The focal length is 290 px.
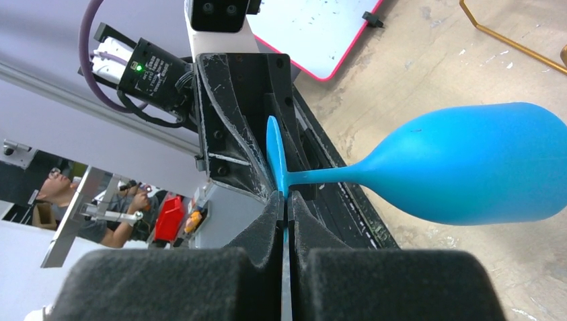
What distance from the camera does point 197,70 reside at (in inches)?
8.64

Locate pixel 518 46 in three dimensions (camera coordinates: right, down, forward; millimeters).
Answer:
(260, -126, 316)

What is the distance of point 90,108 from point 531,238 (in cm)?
89.9

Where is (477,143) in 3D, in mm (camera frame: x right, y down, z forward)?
(108, -9, 159)

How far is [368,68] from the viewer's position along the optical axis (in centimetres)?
53.4

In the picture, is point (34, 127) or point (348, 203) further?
point (34, 127)

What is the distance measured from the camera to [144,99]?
28.5 centimetres

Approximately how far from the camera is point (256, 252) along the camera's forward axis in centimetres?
7.1

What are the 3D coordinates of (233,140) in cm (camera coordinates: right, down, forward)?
(-3.8, -1.5, 22.4)

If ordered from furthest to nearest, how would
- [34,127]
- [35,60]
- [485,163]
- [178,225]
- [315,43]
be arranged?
[178,225] > [34,127] > [35,60] > [315,43] > [485,163]

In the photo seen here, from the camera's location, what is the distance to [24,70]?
0.688 metres

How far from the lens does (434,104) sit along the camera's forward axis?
1.262 feet

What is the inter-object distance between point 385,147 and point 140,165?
39.30 inches

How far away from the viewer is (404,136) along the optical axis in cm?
17.3

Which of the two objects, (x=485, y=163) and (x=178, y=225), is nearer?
(x=485, y=163)

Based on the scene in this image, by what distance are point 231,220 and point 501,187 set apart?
68.0cm

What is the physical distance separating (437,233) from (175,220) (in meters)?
1.141

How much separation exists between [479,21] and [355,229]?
12.59 inches

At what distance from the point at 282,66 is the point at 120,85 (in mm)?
154

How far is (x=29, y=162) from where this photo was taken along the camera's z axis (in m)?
1.028

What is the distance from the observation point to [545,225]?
0.794ft

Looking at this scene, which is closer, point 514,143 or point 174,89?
point 514,143

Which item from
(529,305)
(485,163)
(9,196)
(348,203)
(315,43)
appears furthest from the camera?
(9,196)
